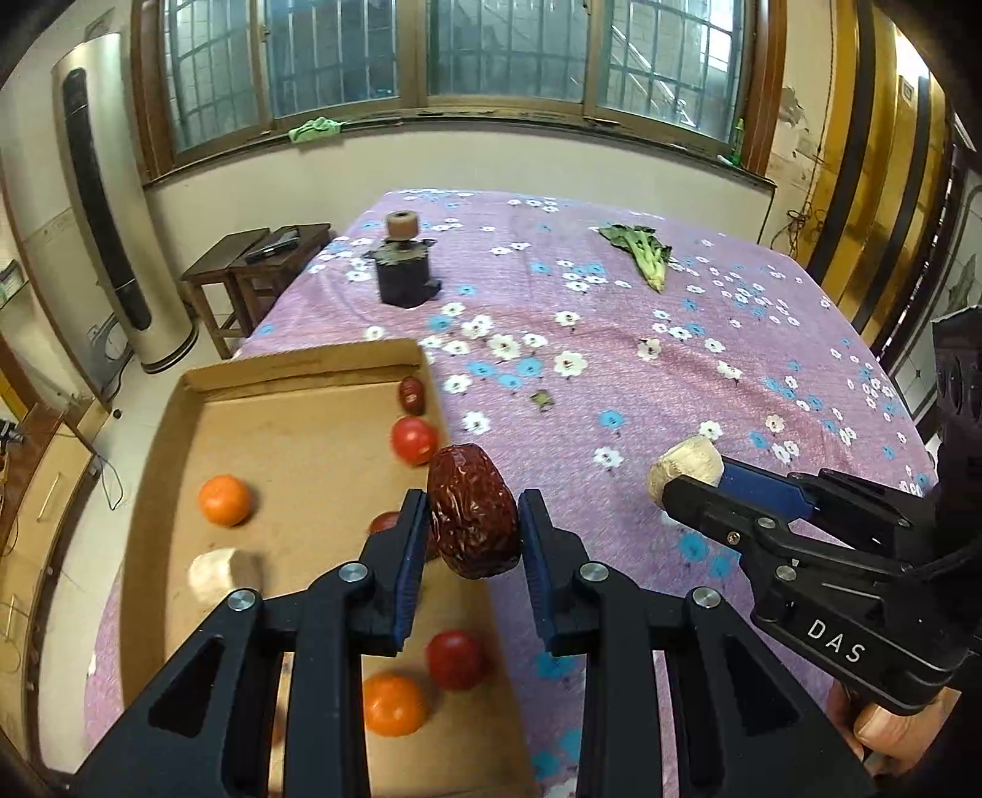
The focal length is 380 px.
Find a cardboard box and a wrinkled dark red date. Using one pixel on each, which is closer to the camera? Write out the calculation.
Cardboard box: at (295, 369), depth ~ 26.7 cm
Wrinkled dark red date: at (471, 511), depth ~ 10.7 cm
Comparison: 10.7 < 26.7
Closer to the camera: wrinkled dark red date
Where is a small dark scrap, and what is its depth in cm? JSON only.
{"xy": [542, 401], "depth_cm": 29.1}
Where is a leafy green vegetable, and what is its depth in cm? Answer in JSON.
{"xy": [642, 252], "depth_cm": 45.7}
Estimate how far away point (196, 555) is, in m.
0.18
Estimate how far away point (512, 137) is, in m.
1.04
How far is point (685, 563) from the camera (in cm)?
19.9
